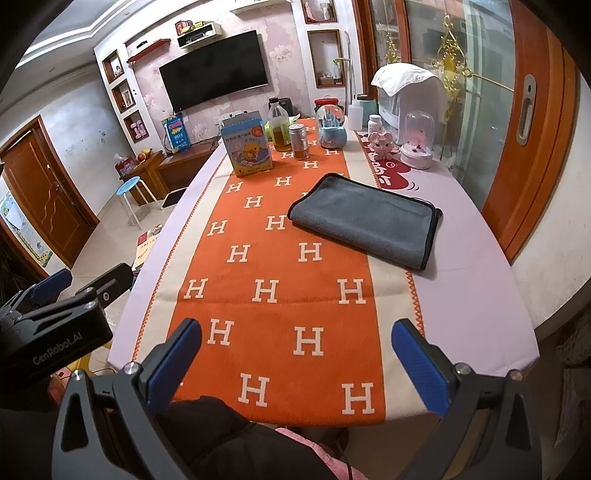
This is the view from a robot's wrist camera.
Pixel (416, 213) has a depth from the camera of 0.443 meters.
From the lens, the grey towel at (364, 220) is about 0.448 meters away.
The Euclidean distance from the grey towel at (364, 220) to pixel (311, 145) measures 0.446 meters.
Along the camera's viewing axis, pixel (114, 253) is 1.825 meters out.
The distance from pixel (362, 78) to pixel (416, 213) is 1.529 meters.
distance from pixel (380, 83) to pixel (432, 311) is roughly 0.692 meters
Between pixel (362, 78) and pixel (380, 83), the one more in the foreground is pixel (380, 83).
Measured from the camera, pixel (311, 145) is 0.747 meters away.
